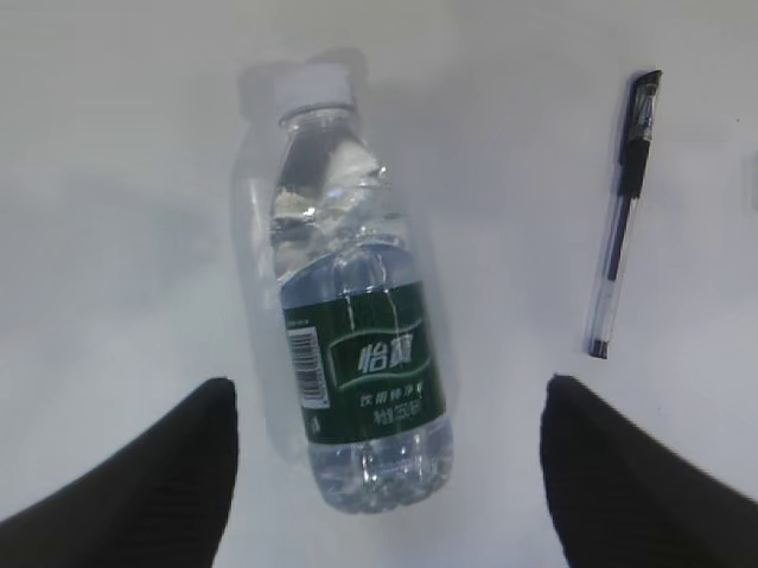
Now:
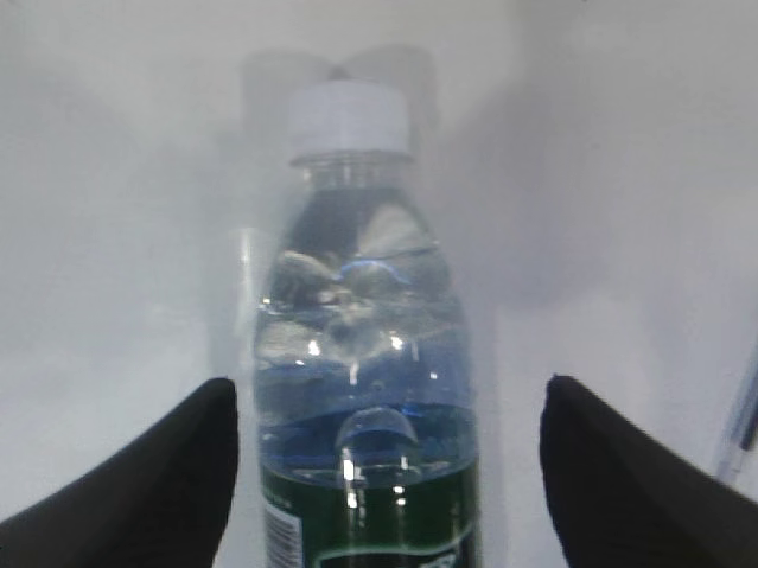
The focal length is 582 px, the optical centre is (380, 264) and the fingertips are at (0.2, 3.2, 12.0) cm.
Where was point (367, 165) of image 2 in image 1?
[327, 115]
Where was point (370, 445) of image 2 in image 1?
[350, 270]
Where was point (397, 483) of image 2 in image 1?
[371, 290]
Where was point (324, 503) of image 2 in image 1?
[327, 311]
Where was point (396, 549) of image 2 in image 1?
[376, 330]
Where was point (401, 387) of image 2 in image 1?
[365, 237]
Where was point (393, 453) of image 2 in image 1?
[365, 273]
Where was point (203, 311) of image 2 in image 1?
[229, 240]
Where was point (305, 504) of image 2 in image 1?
[316, 316]
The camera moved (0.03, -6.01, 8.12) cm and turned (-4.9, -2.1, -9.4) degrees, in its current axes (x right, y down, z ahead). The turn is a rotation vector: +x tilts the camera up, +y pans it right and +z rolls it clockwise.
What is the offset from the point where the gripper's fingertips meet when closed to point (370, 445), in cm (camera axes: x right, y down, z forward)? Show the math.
Same point in image 1: (350, 270)
Lens distortion: small
Without the rotation = (350, 270) rotated by (4.9, 2.1, 9.4) degrees = (375, 217)
Disparity in y = 217 - 445 = -228 px
Pixels from centre = 217 - 264 = -47 px
Depth = (focal length * move down - pixels from centre * move ahead) / disparity = (582 * (-6.01) - (-47) * 8.12) / (-228) = (-3497.82 - (-381.64)) / (-228) = -3116.18 / (-228) = 13.7 cm
Right of the camera = (x - centre x) * depth / focal length = (370 - 380) * 13.7 / 582 = -0.2 cm
Down from the camera = (y - centre y) * depth / focal length = (445 - 264) * 13.7 / 582 = 4.3 cm
From the fingertips = (right, down, depth) - fingertips = (-0.2, 4.3, 13.7) - (0.2, 3.2, 12.0) = (-0.4, 1.1, 1.7) cm
Between the fingers? maybe
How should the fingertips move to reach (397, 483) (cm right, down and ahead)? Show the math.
Same point in image 1: (371, 290)
Lens distortion: small
Without the rotation = (371, 290) rotated by (4.9, 2.1, 9.4) degrees = (392, 240)
Disparity in y = 240 - 483 = -243 px
Pixels from centre = 240 - 264 = -24 px
Depth = (focal length * move down - pixels from centre * move ahead) / disparity = (582 * (-6.01) - (-24) * 8.12) / (-243) = (-3497.82 - (-194.88)) / (-243) = -3302.94 / (-243) = 13.6 cm
Right of the camera = (x - centre x) * depth / focal length = (397 - 380) * 13.6 / 582 = 0.4 cm
Down from the camera = (y - centre y) * depth / focal length = (483 - 264) * 13.6 / 582 = 5.1 cm
From the fingertips = (right, down, depth) - fingertips = (0.4, 5.1, 13.6) - (0.2, 3.2, 12.0) = (0.2, 1.9, 1.6) cm
Between the fingers? no
